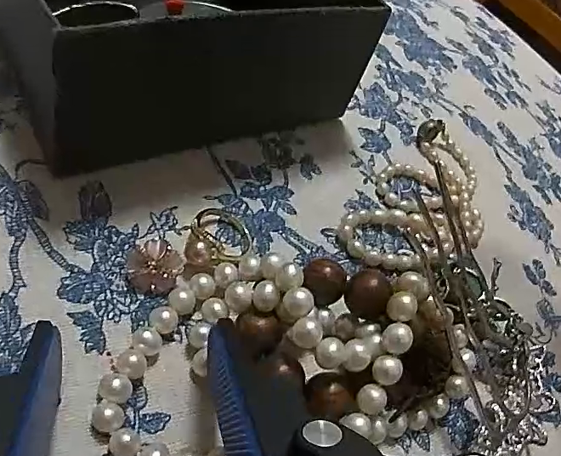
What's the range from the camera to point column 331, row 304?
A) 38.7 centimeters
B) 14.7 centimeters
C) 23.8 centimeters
B
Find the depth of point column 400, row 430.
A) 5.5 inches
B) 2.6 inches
A
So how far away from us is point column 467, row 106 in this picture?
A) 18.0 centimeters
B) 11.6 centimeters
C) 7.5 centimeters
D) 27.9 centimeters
D
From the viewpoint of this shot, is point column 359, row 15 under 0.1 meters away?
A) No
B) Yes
A
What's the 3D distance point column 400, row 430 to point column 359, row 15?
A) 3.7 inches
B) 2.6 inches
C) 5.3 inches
C
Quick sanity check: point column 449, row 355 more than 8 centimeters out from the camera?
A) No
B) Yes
B
